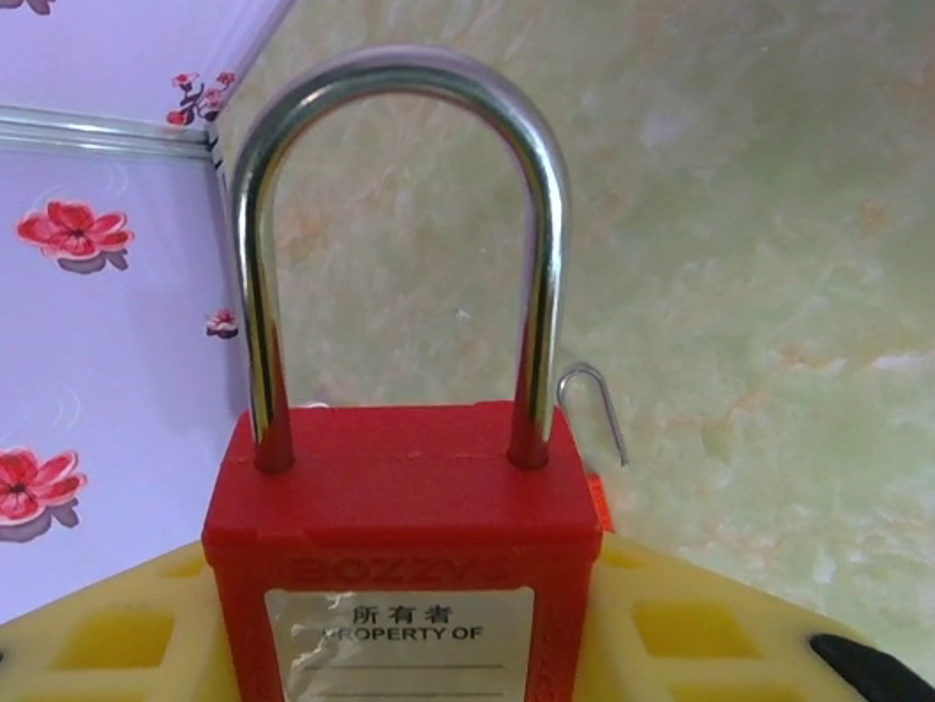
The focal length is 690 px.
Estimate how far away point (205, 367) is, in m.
0.78
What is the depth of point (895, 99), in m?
0.26
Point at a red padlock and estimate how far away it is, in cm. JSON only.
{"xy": [403, 568], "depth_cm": 7.1}
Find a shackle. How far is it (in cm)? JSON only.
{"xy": [429, 71], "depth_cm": 6.5}
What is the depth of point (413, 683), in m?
0.08
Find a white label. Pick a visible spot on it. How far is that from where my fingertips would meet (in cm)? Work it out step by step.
Where the fingertips would meet: at (402, 570), depth ≈ 9.3 cm
White label: at (417, 657), depth ≈ 7.7 cm
Forward = object depth - fingertip depth = 7.7 - 9.3 = -1.6 cm
Right of the fingertips ≈ 0.1 cm
Down from the fingertips ≈ 0.3 cm
Distance = √(forward² + right² + down²) = √((-1.6)² + 0.1² + 0.3²) = 1.6 cm
